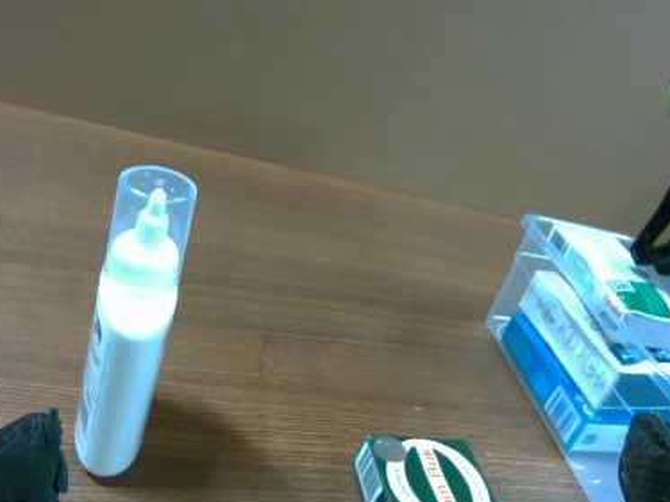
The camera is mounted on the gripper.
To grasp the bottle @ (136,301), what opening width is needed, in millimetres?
28 mm

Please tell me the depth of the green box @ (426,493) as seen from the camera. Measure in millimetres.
281 mm

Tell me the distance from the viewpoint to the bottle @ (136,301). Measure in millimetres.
219 mm

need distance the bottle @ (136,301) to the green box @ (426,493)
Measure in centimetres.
16.7 cm

